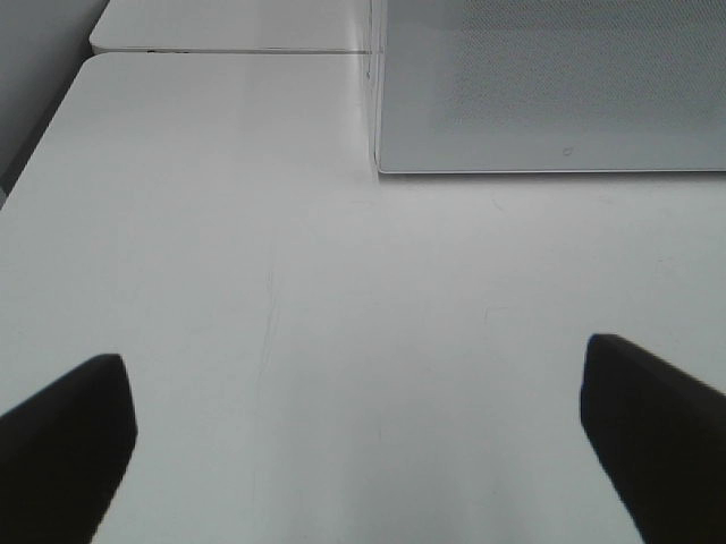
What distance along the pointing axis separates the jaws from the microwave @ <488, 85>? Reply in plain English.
In the pointing direction, the distance still to close between the jaws and the microwave @ <488, 85> is 14.2 inches.
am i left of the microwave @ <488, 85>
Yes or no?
Yes.
